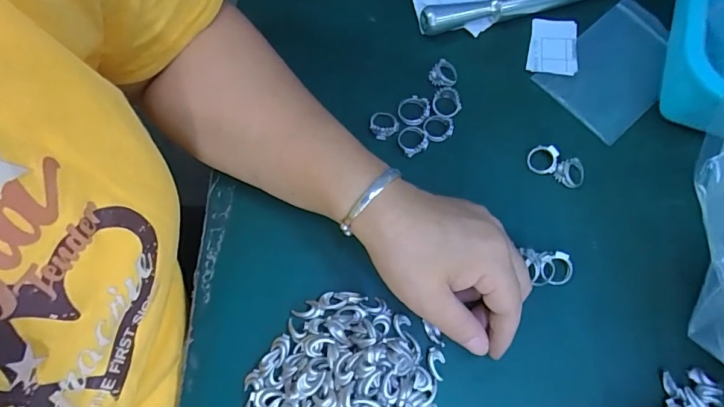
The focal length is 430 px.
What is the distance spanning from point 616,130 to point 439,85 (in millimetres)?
138

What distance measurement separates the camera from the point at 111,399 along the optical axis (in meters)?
0.195

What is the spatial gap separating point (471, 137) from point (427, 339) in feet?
0.499

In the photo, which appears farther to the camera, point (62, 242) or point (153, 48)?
point (153, 48)

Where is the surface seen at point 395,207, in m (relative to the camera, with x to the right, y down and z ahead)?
(0.019, 0.002, 0.245)

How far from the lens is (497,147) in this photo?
323 millimetres

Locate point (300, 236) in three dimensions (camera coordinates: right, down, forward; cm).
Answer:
(-4.2, 2.2, 29.3)

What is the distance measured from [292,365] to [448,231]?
129 millimetres

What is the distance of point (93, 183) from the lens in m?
0.177

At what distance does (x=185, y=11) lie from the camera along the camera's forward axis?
0.780 feet

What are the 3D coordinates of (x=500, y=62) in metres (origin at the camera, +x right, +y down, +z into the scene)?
(0.113, -0.115, 0.350)

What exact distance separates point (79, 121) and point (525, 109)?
0.953 feet

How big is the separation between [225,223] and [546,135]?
0.799 ft

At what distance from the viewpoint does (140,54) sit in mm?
242

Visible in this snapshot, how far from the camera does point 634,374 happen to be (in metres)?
0.273

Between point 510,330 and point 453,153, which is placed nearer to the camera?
point 510,330

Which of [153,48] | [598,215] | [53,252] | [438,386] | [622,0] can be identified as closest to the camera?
[53,252]

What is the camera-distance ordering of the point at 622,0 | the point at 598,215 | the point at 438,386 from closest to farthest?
1. the point at 438,386
2. the point at 598,215
3. the point at 622,0

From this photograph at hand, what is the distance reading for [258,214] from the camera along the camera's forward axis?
303mm

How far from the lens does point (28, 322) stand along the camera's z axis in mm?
163

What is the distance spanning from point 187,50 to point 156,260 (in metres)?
0.130

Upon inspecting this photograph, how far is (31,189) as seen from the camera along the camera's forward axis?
0.152m

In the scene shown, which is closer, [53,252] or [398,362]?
[53,252]
